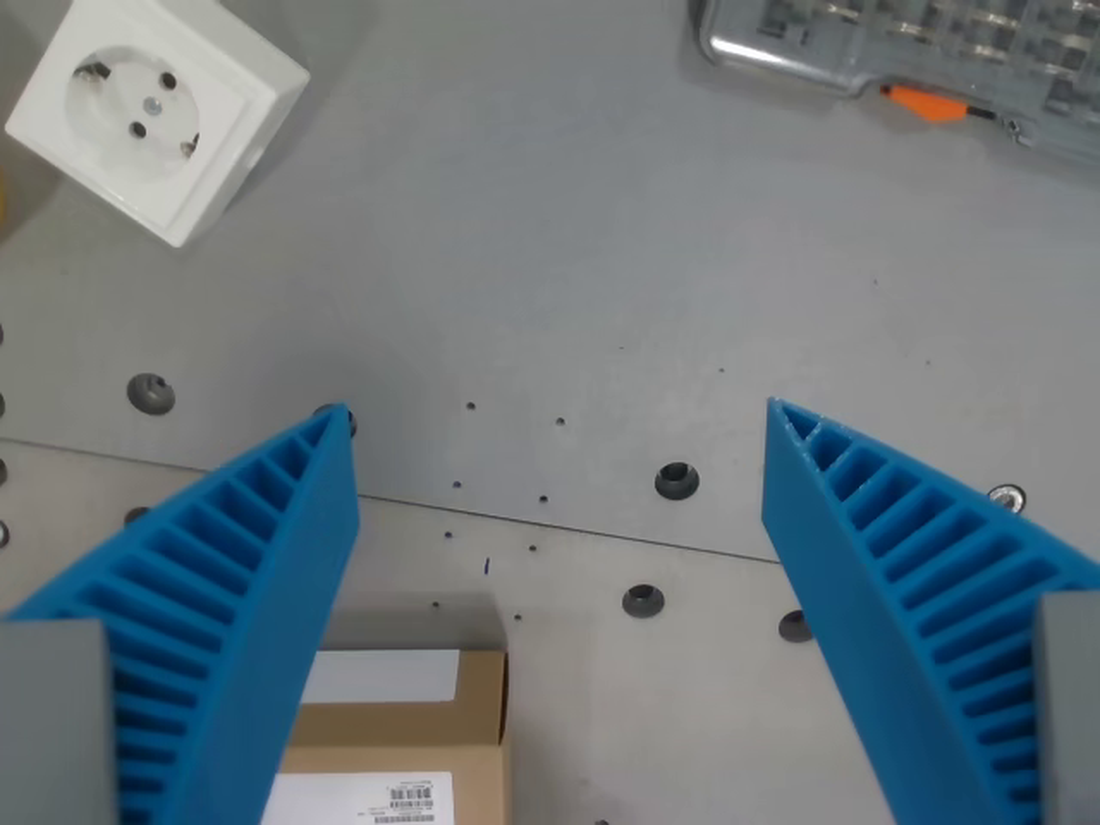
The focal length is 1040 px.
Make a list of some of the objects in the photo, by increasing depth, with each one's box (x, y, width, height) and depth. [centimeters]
- white power socket: [7, 0, 302, 248], 32.9 cm
- clear plastic organizer case: [700, 0, 400, 163], 33.8 cm
- cardboard box: [265, 651, 245, 174], 40.9 cm

